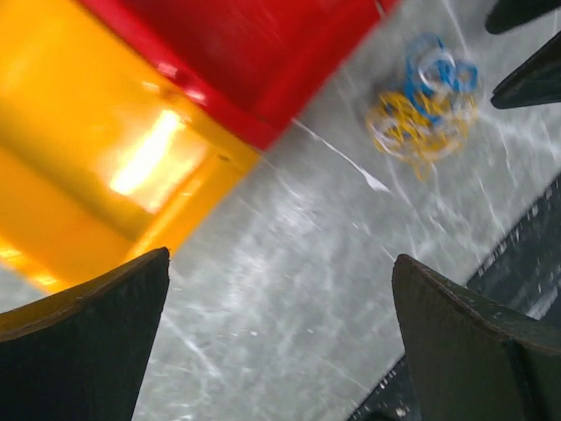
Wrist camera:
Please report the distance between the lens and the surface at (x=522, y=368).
62 mm.
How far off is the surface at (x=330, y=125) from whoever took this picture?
267 mm.
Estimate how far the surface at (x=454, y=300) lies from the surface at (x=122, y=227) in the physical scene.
233 mm.
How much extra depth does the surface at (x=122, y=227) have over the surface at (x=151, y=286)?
138 mm.
